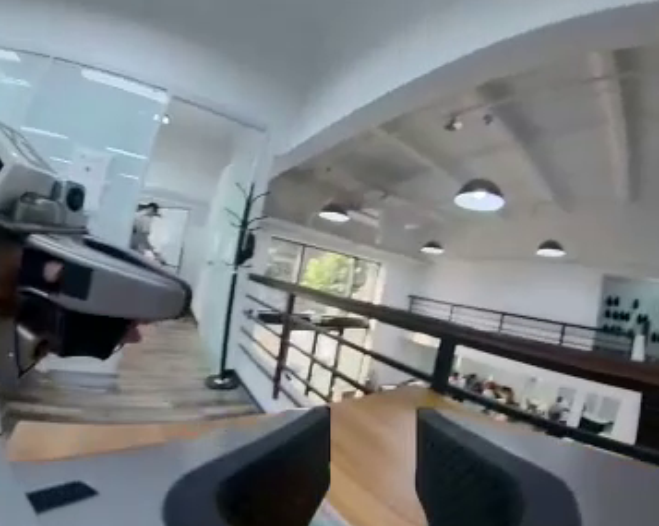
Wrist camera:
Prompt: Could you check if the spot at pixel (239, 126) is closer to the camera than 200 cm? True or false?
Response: false

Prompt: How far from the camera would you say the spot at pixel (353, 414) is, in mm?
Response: Depth: 607 mm.

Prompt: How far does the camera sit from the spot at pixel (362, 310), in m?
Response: 1.324 m or so.

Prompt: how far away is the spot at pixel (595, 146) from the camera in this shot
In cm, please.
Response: 278.3 cm or so.

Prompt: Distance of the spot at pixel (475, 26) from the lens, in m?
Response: 0.951 m, roughly.

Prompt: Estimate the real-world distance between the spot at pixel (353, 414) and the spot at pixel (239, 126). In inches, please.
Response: They're about 111.2 in apart.

